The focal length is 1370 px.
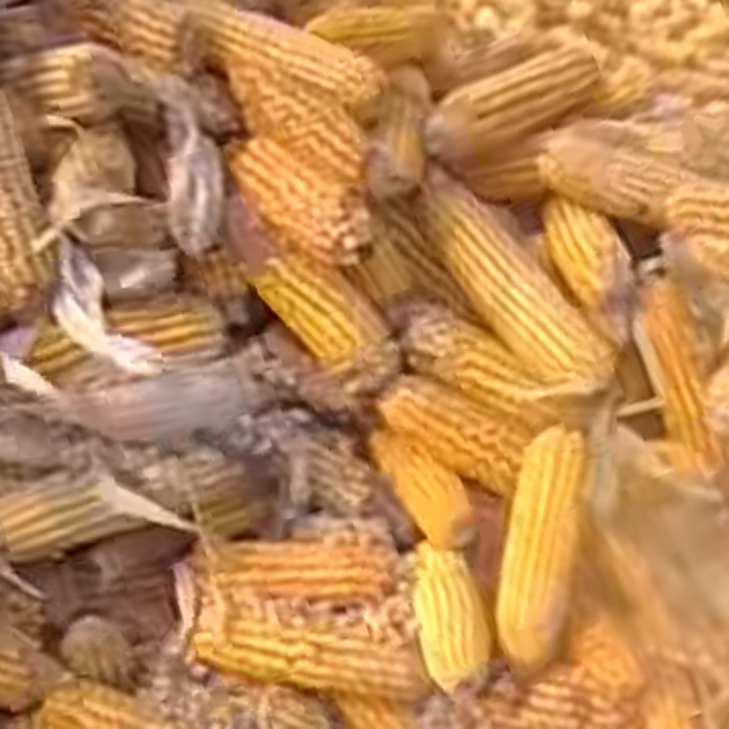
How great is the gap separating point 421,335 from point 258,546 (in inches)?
7.23

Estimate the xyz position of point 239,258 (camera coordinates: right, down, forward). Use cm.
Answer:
(-8.2, -7.0, 90.6)

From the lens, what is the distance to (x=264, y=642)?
0.913m

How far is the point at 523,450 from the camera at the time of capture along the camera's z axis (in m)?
0.961

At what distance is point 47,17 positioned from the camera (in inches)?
35.91

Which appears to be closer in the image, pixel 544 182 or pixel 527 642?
pixel 527 642

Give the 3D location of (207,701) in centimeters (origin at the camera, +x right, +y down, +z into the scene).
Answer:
(-10.3, 22.1, 89.8)

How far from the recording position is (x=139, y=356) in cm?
86.1

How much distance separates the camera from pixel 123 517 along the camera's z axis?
884 mm

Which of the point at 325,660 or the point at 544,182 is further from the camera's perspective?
the point at 544,182

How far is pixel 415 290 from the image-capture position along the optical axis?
945 millimetres

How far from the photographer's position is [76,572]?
90.4 cm

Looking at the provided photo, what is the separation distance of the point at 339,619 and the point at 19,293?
11.95 inches

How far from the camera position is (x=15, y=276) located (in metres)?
0.855

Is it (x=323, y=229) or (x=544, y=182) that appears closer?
(x=323, y=229)

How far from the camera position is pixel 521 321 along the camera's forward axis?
3.137 ft

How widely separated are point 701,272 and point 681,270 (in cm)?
1.4

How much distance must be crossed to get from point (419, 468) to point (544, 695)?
0.572 feet

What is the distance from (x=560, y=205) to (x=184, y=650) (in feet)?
1.433

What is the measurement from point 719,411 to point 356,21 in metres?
0.432

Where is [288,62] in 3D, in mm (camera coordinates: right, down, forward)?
(-52, -208, 948)
